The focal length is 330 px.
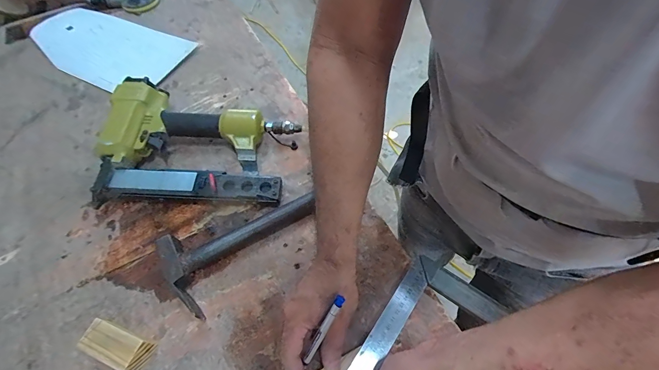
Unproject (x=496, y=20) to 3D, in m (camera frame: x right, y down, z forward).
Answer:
(0.099, -0.097, 0.193)

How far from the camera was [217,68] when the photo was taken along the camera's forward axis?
68.7cm

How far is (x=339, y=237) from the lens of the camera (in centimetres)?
35.9

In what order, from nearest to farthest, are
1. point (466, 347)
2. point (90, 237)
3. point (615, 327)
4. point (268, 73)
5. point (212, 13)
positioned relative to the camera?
point (615, 327) < point (466, 347) < point (90, 237) < point (268, 73) < point (212, 13)

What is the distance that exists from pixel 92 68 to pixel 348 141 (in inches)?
25.14

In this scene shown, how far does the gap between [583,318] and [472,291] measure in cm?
18.0

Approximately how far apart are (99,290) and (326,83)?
0.420 metres

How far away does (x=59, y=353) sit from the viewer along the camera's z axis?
40.8cm

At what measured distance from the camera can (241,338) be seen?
1.360ft

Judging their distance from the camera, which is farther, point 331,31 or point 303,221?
point 303,221

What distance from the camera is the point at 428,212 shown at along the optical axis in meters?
0.498

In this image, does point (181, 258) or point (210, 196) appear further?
point (210, 196)

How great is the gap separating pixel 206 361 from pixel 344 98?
1.163ft

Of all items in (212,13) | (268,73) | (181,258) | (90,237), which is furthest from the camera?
(212,13)

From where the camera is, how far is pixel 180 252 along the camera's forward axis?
446mm

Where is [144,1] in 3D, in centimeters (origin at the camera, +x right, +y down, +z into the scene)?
(-47.0, -46.7, 82.9)

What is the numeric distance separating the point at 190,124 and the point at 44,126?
11.13 inches

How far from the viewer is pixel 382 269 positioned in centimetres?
45.7

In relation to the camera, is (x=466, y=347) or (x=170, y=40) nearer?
(x=466, y=347)

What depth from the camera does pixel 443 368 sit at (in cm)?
27.4

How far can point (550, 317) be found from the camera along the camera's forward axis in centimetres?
24.7

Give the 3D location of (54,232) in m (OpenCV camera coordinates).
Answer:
(-0.412, 0.071, 0.489)

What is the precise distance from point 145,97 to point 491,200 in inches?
21.89
